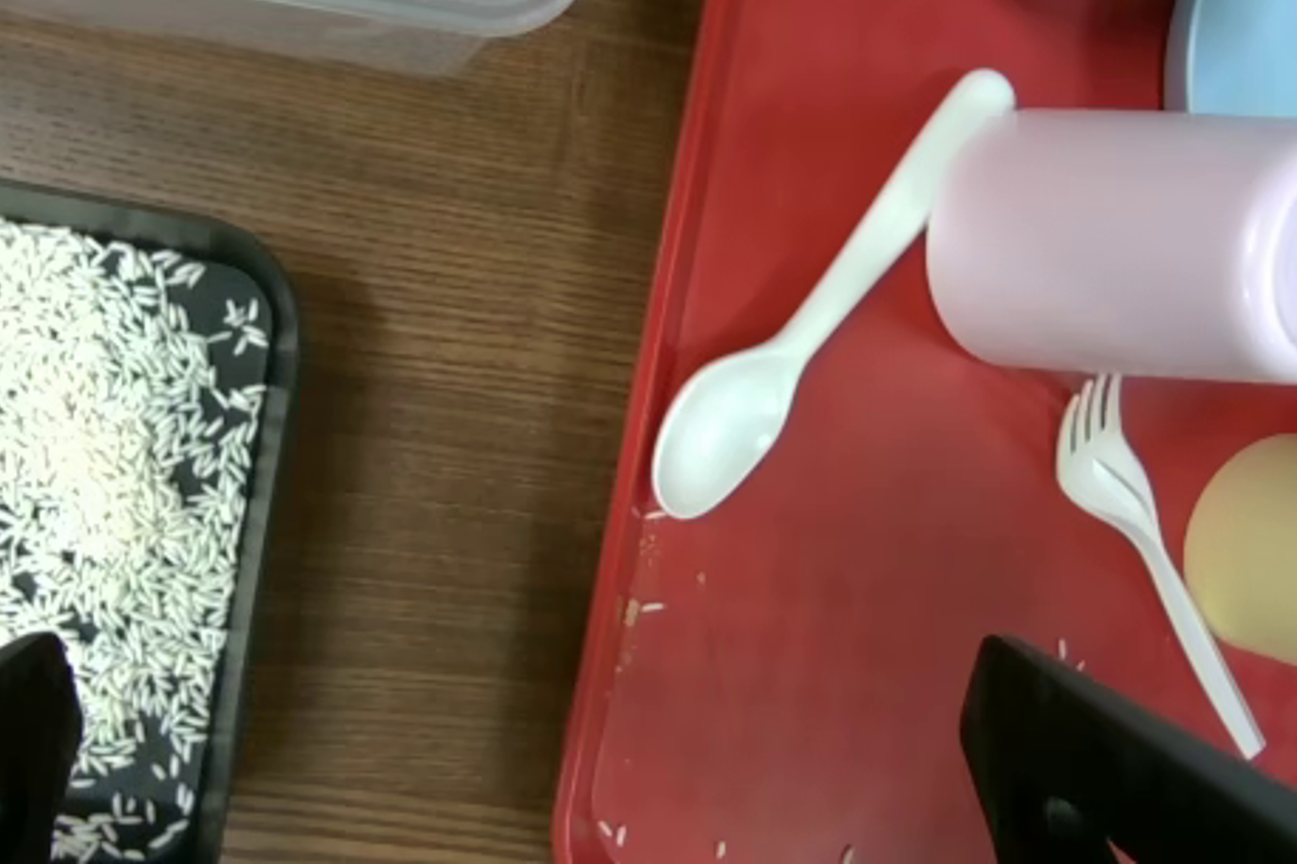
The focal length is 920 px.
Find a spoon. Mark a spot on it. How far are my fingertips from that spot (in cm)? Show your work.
Where the fingertips would meet: at (518, 682), depth ≈ 9.5 cm
Spoon: at (726, 420), depth ≈ 26.3 cm
Forward = object depth − fingertip depth = 26.3 − 9.5 = 16.8 cm
Right of the fingertips ≈ 5.8 cm
Down from the fingertips ≈ -1.6 cm
Distance = √(forward² + right² + down²) = √(16.8² + 5.8² + (-1.6)²) = 17.8 cm
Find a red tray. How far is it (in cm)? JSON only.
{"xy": [763, 749], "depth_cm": 28.1}
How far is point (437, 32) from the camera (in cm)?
15.8
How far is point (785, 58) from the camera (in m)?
0.263
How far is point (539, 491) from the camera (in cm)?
26.4
